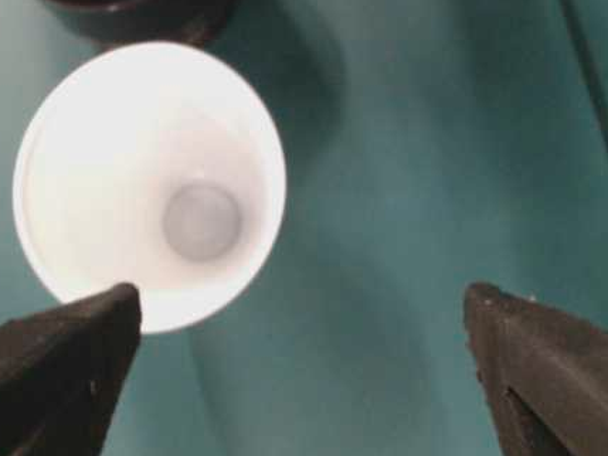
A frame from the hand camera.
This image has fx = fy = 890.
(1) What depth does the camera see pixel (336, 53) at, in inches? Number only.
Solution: 13.2
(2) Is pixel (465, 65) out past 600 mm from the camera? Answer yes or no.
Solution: no
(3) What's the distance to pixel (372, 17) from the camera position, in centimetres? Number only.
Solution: 33.6
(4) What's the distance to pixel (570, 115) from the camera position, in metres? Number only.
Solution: 0.323
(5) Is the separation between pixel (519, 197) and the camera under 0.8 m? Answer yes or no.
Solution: yes
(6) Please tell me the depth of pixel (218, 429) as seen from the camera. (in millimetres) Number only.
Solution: 316
